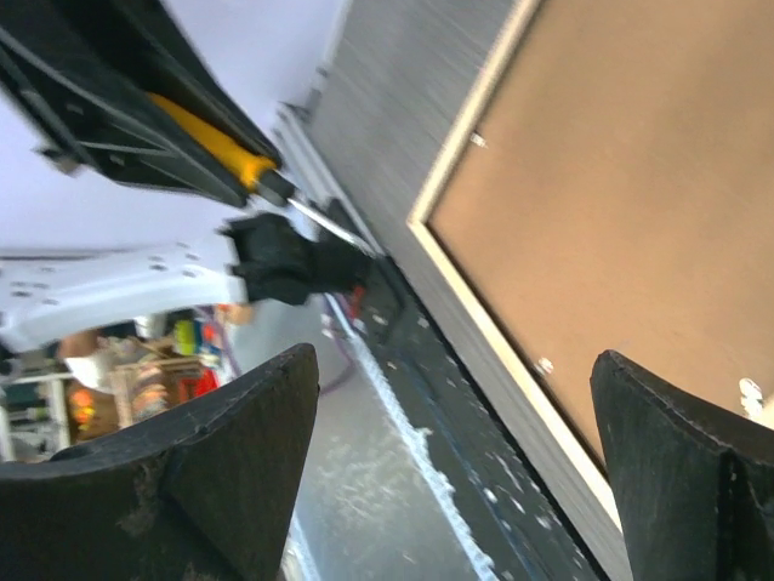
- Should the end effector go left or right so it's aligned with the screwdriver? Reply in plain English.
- Hmm, left.
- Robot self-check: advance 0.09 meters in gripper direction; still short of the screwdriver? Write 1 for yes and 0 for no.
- 1
